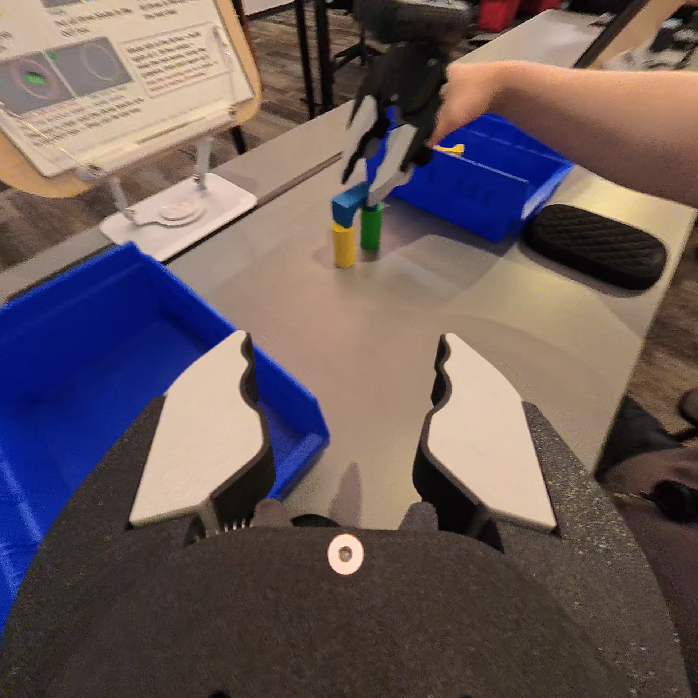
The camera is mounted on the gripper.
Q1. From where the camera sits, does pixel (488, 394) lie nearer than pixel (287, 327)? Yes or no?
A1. yes

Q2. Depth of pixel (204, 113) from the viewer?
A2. about 38.4 cm

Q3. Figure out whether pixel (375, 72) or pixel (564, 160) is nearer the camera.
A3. pixel (375, 72)

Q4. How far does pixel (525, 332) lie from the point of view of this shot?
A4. about 36.8 cm

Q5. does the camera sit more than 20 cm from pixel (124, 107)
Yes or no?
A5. yes

